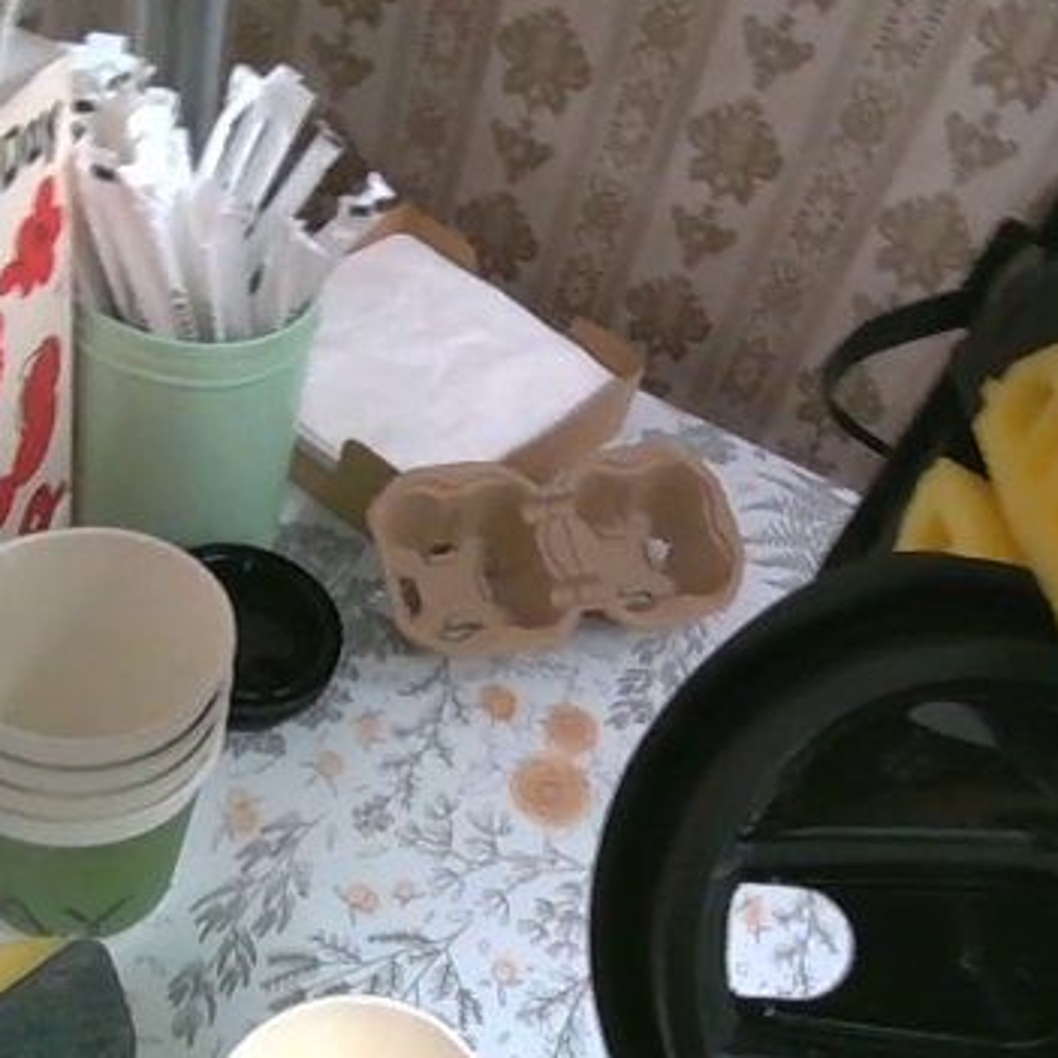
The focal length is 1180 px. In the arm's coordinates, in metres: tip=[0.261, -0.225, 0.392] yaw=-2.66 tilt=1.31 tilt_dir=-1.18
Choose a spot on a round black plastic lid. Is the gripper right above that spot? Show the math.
Round black plastic lid: pixel (987, 947)
Going straight down, the gripper lands: below the image
Error right in the image ~ 0.043 m
Error up in the image ~ 0.022 m
Image right, in the arm's axes = (cos(yaw), sin(yaw)) = (cos(-2.66), sin(-2.66)) = (-0.886, -0.463)
Image up, in the arm's axes = (-sin(yaw), cos(yaw)) = (0.463, -0.886)
Move = error right * image right + error up * image up = 0.043 * (-0.886, -0.463) + 0.022 * (0.463, -0.886) = (-0.028, -0.039) m
Goal = tip + move = (0.261, -0.225) + (-0.028, -0.039) = (0.233, -0.264) m
Length of the move = sqrt((-0.028)**2 + (-0.039)**2) = 0.048 m
Lined up (within 0.02 m)? 0.048 >= 0.02, so no
